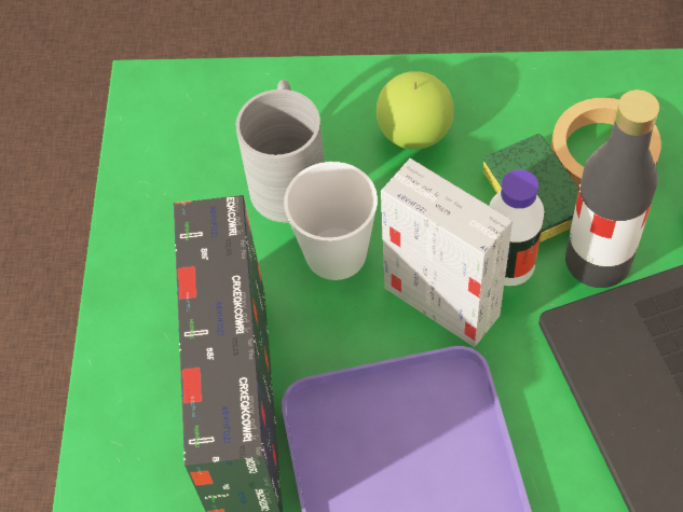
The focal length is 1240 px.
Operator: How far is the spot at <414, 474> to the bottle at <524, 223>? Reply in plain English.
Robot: The segment joining the spot at <414, 474> and the bottle at <524, 223> has a length of 22.8 cm.
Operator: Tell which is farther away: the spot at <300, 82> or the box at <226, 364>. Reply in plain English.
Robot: In this photo, of the spot at <300, 82> and the box at <226, 364>, the more distant one is the spot at <300, 82>.
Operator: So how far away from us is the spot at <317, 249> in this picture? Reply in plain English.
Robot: In camera coordinates, the spot at <317, 249> has a depth of 106.4 cm.
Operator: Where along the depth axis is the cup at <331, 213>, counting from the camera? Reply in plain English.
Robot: The camera sees the cup at <331, 213> at a depth of 113.3 cm.
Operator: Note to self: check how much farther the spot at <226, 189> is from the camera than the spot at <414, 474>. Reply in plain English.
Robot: The distance from the camera to the spot at <226, 189> minus the distance to the spot at <414, 474> comes out to 15.4 cm.
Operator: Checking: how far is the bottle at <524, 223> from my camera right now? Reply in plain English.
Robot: The distance between the camera and the bottle at <524, 223> comes out to 102.9 cm.
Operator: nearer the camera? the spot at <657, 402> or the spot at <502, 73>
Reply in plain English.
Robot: Of the two, the spot at <657, 402> and the spot at <502, 73>, the one nearest the camera is the spot at <657, 402>.
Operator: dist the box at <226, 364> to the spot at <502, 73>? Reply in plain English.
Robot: The 3D distance between the box at <226, 364> and the spot at <502, 73> comes to 48.6 cm.
